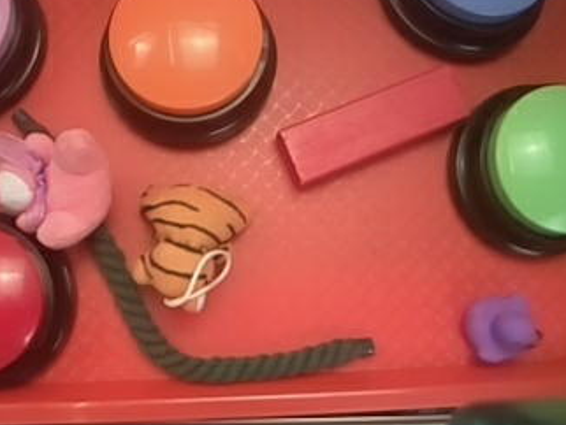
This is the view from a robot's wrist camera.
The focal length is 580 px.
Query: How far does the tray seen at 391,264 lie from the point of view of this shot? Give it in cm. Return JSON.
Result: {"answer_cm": 30.1}
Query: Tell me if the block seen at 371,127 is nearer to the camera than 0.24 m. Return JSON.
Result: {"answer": false}
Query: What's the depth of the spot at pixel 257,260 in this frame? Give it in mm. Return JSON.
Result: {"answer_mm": 293}
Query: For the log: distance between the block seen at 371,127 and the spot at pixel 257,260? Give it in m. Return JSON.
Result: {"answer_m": 0.087}
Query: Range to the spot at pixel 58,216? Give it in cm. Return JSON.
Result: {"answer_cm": 24.9}
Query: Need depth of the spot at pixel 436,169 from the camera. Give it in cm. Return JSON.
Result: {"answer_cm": 31.2}
